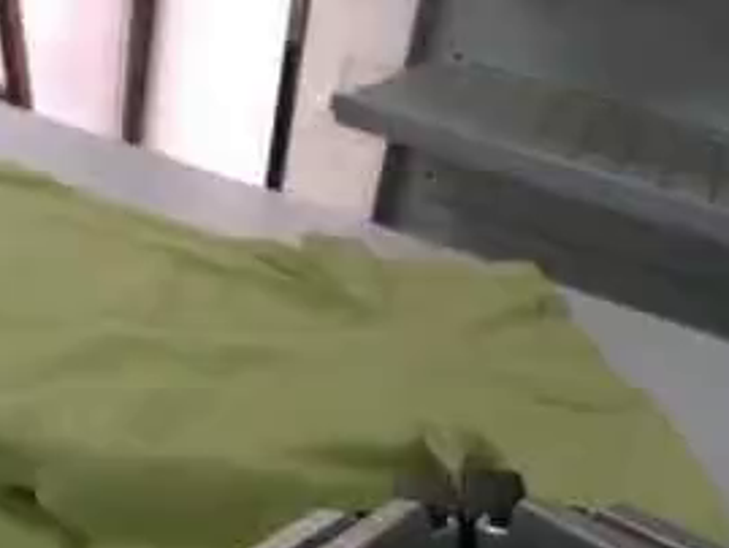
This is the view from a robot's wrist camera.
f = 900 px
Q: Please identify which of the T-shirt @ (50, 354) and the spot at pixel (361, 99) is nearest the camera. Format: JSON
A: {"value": "T-shirt @ (50, 354)"}
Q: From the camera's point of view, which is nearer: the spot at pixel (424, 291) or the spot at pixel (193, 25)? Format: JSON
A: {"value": "spot at pixel (424, 291)"}
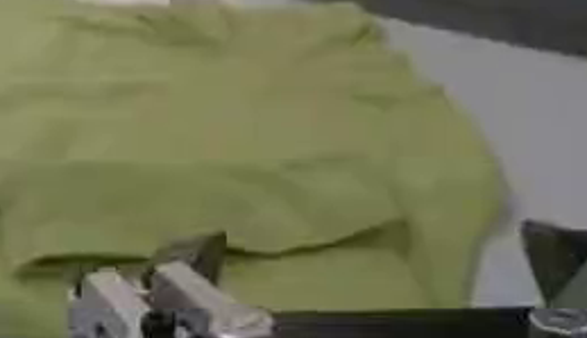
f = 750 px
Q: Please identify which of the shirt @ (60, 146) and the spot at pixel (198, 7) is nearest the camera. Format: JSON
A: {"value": "shirt @ (60, 146)"}
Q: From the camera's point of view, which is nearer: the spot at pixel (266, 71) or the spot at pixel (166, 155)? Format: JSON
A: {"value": "spot at pixel (166, 155)"}
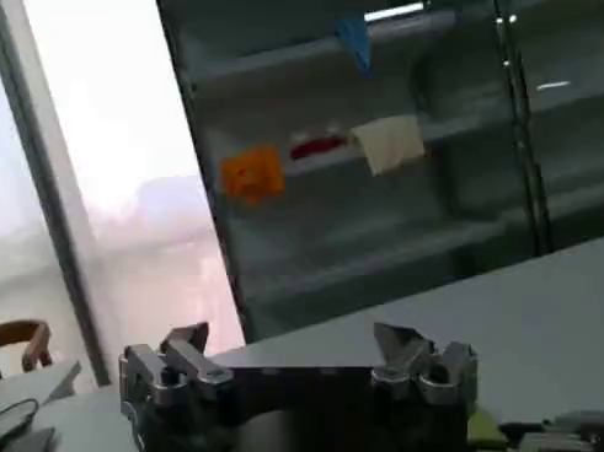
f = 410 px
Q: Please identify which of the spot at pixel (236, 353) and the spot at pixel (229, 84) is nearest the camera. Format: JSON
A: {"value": "spot at pixel (236, 353)"}
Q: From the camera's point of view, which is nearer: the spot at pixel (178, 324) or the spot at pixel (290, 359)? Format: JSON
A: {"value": "spot at pixel (290, 359)"}
